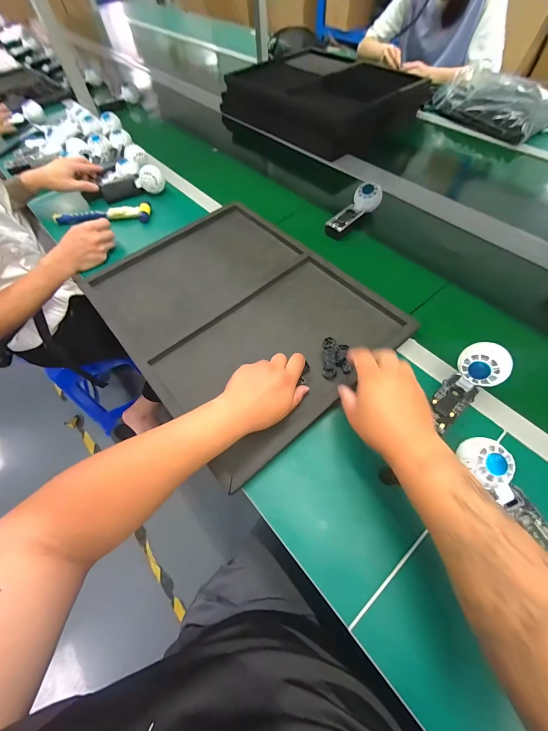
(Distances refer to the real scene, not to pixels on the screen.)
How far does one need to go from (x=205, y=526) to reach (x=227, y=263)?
37.84 inches

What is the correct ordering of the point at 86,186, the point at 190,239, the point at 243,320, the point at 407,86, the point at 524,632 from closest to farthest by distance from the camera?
the point at 524,632
the point at 243,320
the point at 190,239
the point at 86,186
the point at 407,86

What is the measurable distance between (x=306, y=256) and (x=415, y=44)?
1.366m

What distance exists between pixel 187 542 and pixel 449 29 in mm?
2200

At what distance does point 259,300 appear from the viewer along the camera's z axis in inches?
23.14

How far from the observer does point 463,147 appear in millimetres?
1003

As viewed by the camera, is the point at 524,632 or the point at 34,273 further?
the point at 34,273

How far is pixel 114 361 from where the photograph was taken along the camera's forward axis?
0.969m

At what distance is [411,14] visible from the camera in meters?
1.175

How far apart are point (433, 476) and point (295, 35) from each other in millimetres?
1930

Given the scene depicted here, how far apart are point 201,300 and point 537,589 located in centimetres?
60.8

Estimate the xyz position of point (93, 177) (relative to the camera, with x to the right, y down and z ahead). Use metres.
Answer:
(-0.506, -0.526, 0.818)

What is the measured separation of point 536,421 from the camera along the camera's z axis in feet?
1.697

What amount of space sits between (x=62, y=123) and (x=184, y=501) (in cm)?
139.7

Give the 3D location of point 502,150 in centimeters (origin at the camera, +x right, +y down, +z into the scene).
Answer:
(70.2, -65.9, 89.7)

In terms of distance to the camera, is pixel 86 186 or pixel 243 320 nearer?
pixel 243 320

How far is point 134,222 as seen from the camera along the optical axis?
77.6 centimetres

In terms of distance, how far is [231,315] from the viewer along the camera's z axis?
22.57 inches

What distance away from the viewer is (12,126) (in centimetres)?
104.7

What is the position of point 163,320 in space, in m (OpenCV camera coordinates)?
(-0.216, -0.088, 0.574)

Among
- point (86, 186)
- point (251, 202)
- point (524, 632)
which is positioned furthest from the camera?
point (251, 202)

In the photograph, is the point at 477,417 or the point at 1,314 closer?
the point at 477,417

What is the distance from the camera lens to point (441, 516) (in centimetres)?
27.2
